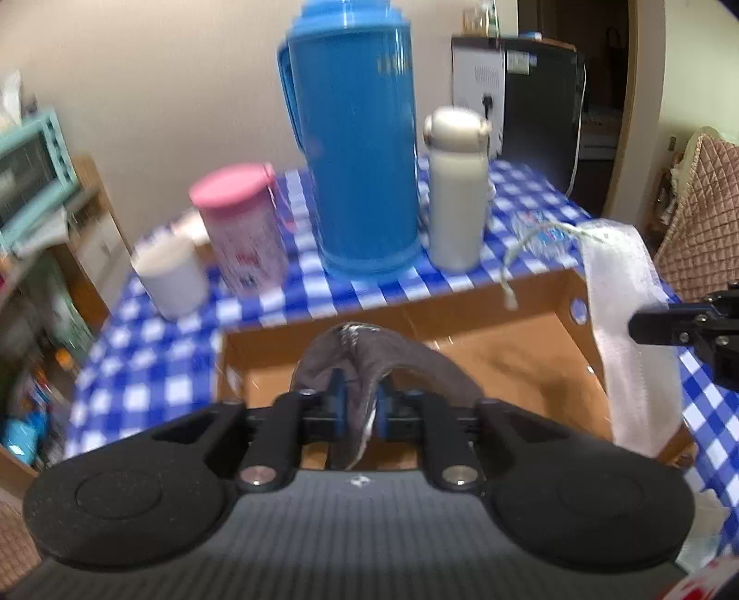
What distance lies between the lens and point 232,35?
0.73 meters

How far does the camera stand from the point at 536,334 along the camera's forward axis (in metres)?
0.32

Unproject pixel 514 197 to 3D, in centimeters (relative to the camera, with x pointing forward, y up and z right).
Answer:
(55.1, 16.9, 27.4)

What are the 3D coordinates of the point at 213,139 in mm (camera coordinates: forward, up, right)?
(922, 474, -454)

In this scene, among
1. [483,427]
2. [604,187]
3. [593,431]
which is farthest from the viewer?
[604,187]

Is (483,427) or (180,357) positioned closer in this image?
(483,427)

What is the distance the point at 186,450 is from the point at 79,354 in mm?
1058

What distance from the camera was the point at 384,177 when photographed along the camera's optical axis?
13.20 inches

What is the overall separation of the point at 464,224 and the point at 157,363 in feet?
1.25

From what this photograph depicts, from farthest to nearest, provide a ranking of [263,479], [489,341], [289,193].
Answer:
[289,193]
[489,341]
[263,479]

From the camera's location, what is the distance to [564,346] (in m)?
0.30

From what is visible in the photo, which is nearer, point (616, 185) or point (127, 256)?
point (127, 256)

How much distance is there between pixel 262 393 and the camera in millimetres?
298

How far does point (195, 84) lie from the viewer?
79.4 centimetres

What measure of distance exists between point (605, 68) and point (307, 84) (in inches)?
153.02

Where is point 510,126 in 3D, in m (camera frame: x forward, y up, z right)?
(0.750, 0.427, 0.386)

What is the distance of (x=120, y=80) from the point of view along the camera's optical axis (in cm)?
69.9

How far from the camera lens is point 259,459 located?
0.06 meters

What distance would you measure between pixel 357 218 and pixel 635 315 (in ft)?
0.93

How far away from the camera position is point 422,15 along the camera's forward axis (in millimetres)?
779

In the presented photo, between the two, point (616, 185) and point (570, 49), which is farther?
point (616, 185)

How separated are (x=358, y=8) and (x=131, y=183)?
103.7 centimetres

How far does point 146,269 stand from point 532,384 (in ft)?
1.38
